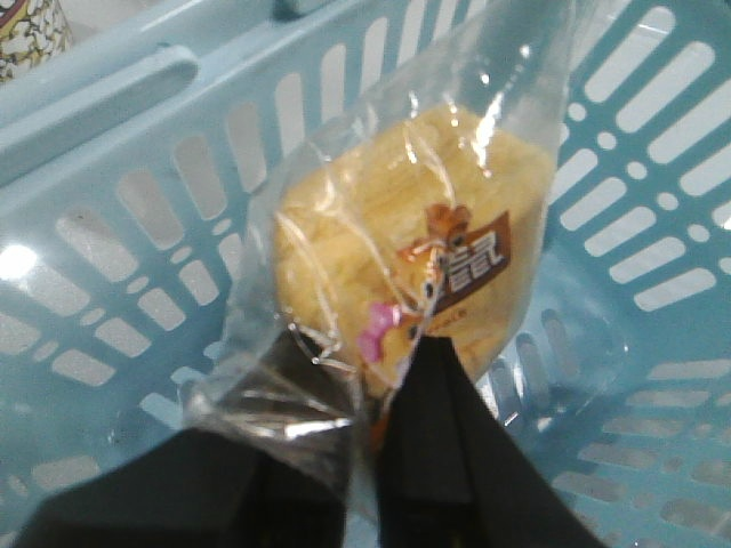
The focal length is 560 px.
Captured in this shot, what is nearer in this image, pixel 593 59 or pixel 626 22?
pixel 626 22

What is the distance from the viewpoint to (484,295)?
138 mm

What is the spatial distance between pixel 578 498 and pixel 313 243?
18.6 centimetres

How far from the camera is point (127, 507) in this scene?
0.207 feet

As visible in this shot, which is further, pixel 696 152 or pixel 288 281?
pixel 696 152

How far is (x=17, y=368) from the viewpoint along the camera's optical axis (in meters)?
0.20

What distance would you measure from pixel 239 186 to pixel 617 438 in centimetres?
20.2

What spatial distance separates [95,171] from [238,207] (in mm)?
80

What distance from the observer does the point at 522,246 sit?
0.14m

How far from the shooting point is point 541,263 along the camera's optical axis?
33.0 cm

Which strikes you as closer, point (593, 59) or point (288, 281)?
point (288, 281)

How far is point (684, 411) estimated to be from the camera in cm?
24.2

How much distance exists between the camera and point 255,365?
91 mm

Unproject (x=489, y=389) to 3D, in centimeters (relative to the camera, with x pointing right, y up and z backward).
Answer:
(6.6, -7.6, -30.3)

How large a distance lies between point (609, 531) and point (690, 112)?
162 mm

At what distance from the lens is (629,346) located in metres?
0.32

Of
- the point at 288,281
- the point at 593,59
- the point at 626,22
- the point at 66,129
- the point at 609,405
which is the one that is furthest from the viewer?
the point at 609,405

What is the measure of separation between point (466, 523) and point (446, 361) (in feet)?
0.12

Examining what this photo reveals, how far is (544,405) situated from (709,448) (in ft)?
0.33

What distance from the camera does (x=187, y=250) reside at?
231 mm

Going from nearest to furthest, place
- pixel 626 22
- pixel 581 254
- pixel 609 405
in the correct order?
pixel 626 22 < pixel 609 405 < pixel 581 254

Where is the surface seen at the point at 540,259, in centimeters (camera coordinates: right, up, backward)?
(10.3, -0.7, -33.1)

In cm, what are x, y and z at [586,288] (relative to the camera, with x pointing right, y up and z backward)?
(12.7, -2.3, -32.6)
